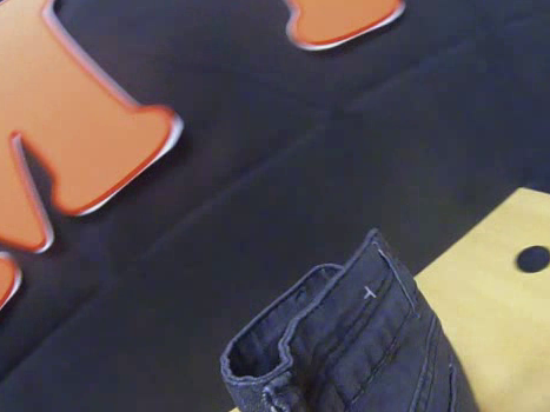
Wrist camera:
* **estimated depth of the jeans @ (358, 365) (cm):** 14.1
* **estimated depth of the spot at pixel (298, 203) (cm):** 45.1
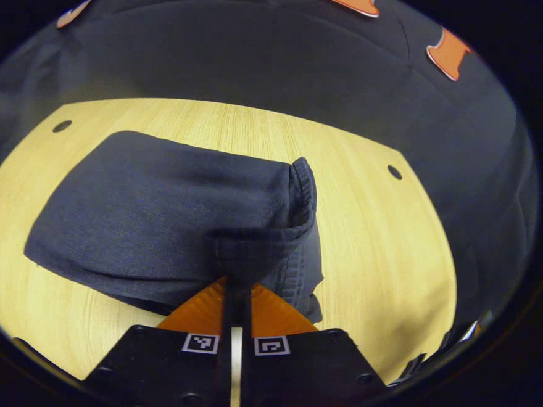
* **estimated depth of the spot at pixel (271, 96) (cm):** 42.8
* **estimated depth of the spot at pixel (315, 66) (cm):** 33.1
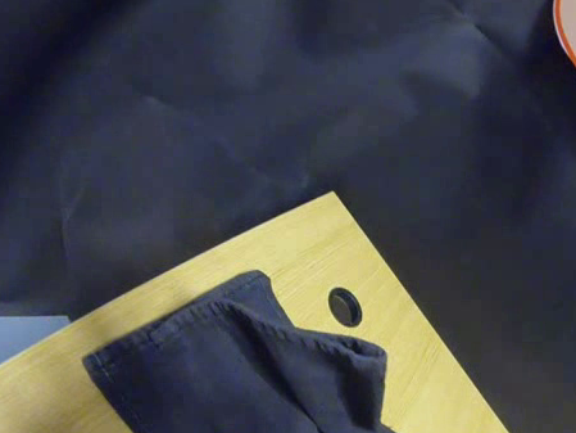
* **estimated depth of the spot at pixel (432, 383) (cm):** 53.6
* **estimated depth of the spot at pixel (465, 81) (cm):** 41.6
